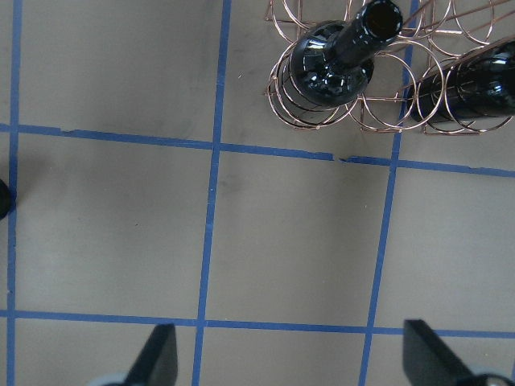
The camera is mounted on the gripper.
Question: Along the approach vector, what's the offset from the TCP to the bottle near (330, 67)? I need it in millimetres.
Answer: Approx. 148 mm.

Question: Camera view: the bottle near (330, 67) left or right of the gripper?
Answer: Right.

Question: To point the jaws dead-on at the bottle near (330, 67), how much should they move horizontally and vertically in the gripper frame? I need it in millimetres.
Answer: Right: 44 mm, up: 145 mm.

